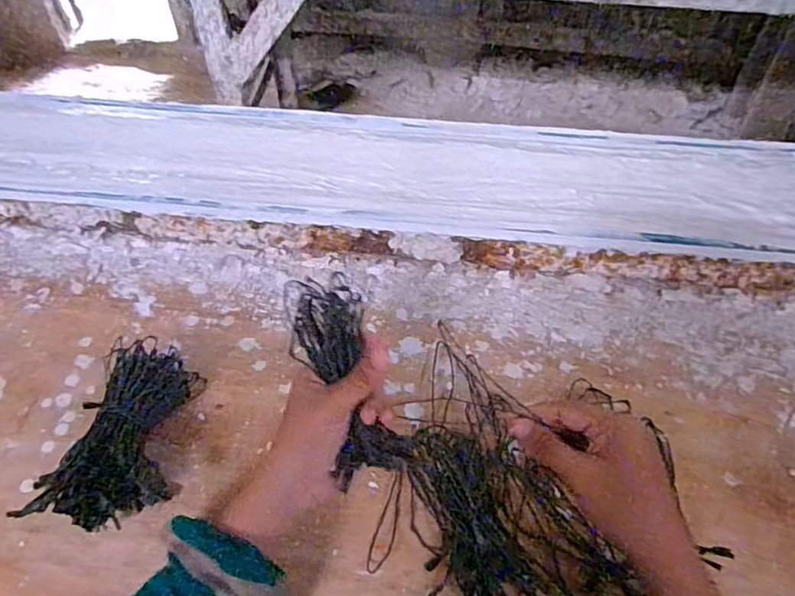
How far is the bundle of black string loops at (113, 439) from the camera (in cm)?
43.4
